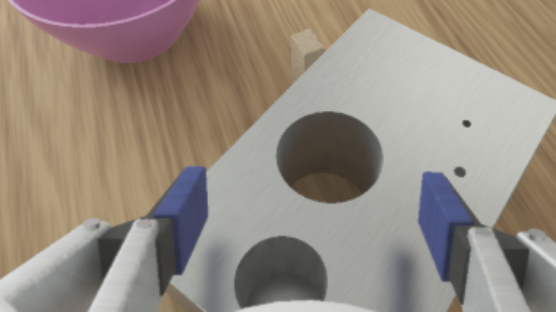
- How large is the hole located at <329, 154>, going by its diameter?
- 5.1cm
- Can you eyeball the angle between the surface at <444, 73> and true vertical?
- 90 degrees
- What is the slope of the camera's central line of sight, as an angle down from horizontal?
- 59 degrees
